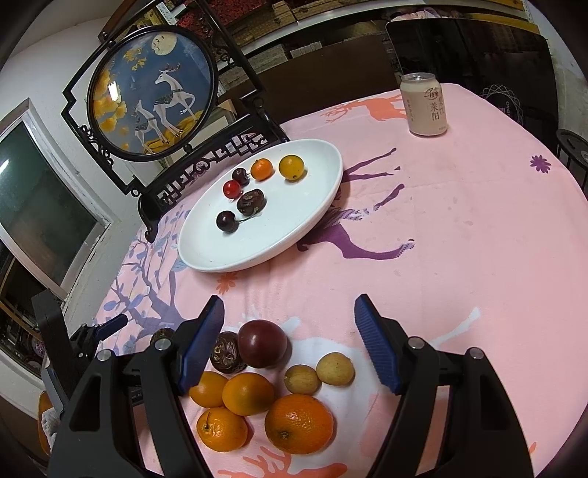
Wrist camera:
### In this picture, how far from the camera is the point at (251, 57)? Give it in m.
0.854 metres.

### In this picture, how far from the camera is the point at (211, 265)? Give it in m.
0.260 metres.

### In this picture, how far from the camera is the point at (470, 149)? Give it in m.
0.207 metres.

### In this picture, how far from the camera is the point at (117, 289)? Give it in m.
0.401 metres.

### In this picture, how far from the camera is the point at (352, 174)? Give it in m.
0.277 metres.

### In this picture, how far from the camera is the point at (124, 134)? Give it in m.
0.348 metres.

